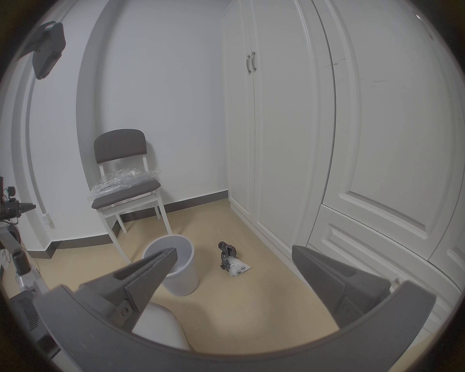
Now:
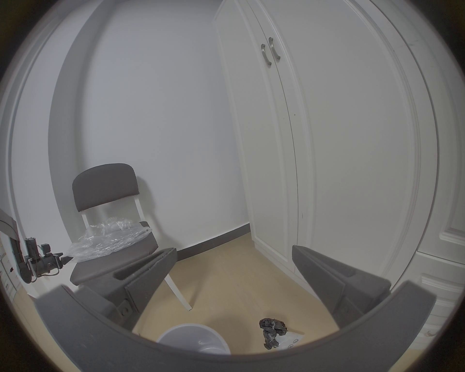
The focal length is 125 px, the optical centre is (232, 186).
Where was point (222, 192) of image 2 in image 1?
[210, 160]
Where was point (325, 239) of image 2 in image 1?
[268, 192]
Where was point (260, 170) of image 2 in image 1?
[236, 145]
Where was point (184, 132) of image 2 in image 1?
[186, 110]
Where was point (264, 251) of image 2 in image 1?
[236, 209]
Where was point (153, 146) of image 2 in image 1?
[160, 119]
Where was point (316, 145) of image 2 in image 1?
[265, 131]
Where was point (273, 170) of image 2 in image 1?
[243, 145]
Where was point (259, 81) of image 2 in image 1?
[243, 82]
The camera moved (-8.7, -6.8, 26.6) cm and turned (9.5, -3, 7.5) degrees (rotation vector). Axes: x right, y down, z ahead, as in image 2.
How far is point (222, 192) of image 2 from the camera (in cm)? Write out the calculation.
In image 1: (210, 160)
Lens distortion: small
With the camera's turn undone = (210, 160) rotated by (-9.5, 3, -7.5) degrees = (215, 184)
Shift in y = 184 − 192 = -8 px, too small to triangulate
Depth ≈ 95.1 cm
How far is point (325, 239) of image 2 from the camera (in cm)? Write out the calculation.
In image 1: (268, 192)
Lens distortion: too large to triangulate
Depth ≈ 33.8 cm
